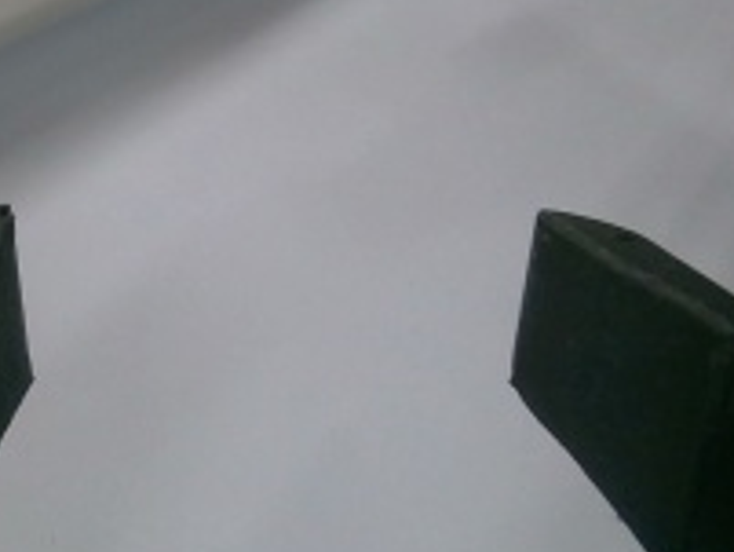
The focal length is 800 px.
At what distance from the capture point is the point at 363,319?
27.0cm

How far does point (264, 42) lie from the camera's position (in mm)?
328

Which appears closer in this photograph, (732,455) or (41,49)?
(732,455)

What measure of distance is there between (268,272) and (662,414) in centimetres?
19.1

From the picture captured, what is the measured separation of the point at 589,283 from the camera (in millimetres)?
100

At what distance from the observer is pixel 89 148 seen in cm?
27.2

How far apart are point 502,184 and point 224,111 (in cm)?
11.2

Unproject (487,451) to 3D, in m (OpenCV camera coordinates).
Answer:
(0.036, 0.055, 0.259)

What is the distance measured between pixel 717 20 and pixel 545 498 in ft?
0.958

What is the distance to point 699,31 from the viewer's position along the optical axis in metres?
0.426

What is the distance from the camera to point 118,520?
0.209 metres

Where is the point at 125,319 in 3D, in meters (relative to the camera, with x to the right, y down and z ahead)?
(-0.076, 0.014, 0.241)

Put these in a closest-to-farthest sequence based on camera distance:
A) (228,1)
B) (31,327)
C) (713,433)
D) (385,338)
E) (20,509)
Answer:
(713,433)
(20,509)
(31,327)
(385,338)
(228,1)

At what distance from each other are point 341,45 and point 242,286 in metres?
0.132

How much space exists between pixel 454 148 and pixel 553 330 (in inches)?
9.01

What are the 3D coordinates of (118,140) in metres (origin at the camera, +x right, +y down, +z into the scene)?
(-0.090, -0.049, 0.277)

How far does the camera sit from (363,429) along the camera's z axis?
24.9 centimetres

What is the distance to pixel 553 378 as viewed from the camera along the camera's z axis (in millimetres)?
108

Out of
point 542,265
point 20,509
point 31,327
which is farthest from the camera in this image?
point 31,327

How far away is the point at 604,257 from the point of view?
0.099m

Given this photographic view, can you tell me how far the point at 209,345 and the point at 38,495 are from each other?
0.069 metres

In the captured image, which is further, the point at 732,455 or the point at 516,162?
the point at 516,162

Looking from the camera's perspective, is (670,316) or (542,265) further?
(542,265)
